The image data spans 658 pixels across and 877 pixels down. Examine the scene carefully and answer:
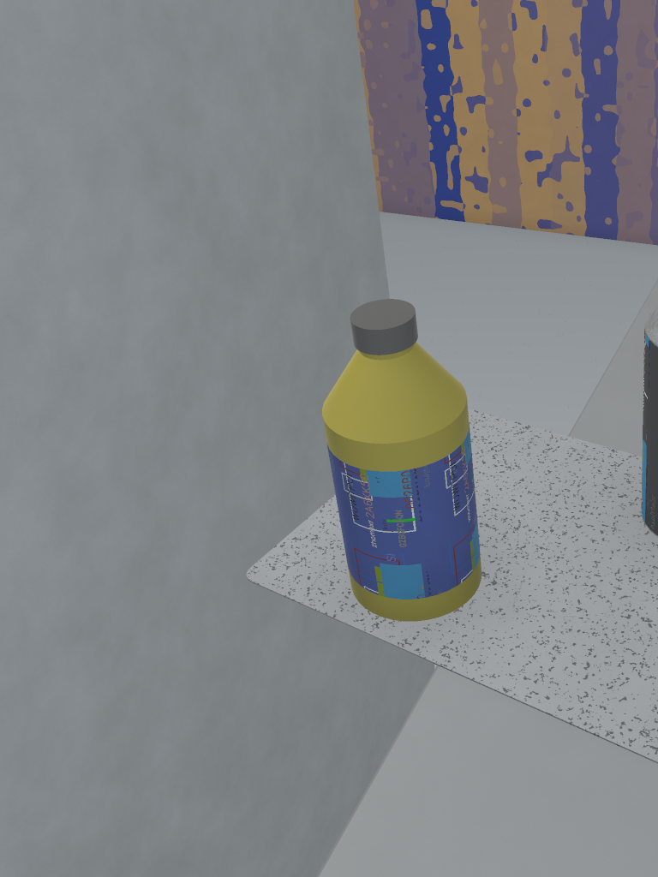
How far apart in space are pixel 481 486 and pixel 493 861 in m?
0.250

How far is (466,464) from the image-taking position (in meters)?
0.529

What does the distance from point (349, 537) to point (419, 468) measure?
6.5 cm

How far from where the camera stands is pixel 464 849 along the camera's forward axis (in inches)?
17.53

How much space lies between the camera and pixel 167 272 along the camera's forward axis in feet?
2.640

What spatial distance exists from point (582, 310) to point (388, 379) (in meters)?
2.308

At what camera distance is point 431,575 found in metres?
0.543

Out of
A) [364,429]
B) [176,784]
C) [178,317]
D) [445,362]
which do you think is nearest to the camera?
[364,429]

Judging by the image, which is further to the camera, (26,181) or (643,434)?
(26,181)

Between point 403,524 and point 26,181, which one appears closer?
point 403,524

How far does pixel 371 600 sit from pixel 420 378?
0.417ft

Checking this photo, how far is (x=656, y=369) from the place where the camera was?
52.9cm

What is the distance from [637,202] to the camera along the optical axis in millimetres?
2924

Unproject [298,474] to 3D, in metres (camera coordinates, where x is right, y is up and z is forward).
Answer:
(-0.028, -0.033, 1.028)

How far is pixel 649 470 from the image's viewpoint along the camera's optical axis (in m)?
0.566

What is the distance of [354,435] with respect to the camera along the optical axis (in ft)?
1.659

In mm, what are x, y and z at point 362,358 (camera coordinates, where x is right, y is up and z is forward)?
(16, 37, 506)
